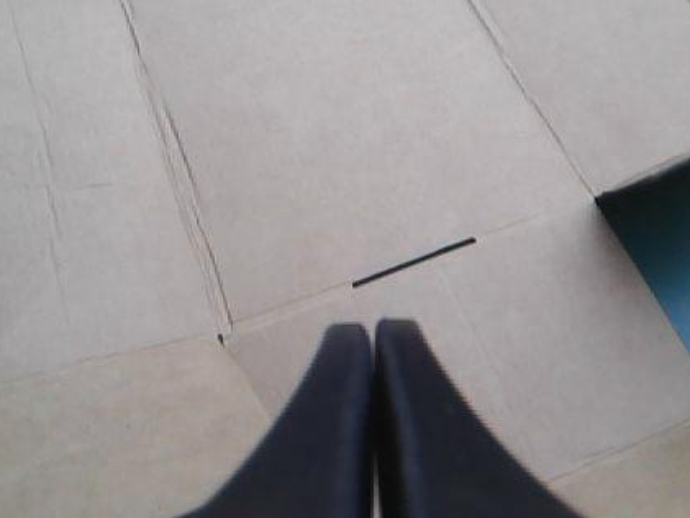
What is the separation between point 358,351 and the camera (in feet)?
0.348

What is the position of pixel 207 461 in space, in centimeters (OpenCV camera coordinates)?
(-4.4, 6.5, 27.5)

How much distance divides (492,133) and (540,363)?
0.113m

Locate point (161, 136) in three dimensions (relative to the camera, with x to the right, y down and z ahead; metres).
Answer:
(-0.087, -0.058, 0.383)

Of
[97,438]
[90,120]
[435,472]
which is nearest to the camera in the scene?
[435,472]

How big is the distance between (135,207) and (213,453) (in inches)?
5.26

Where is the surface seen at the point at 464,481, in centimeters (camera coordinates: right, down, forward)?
(1.1, 2.0, 7.8)

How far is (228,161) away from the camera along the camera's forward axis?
37.8 centimetres

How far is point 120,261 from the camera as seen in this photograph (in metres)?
0.356

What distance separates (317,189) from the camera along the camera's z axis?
372 millimetres

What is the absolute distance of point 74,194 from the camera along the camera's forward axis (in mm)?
369

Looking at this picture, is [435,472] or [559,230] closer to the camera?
[435,472]

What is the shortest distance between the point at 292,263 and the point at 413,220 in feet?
0.190

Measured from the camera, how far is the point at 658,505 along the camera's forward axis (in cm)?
31.8

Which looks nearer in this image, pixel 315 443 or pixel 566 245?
pixel 315 443

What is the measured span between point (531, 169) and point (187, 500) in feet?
0.699

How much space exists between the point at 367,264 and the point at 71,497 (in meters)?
0.153

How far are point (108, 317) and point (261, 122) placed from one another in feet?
0.375

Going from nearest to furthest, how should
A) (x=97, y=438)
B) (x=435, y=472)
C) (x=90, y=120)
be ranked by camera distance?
(x=435, y=472)
(x=97, y=438)
(x=90, y=120)

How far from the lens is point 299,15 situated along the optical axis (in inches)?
16.30

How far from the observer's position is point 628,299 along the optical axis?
35.0 cm

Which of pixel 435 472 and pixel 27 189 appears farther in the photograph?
pixel 27 189

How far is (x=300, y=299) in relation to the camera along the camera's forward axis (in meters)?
0.350
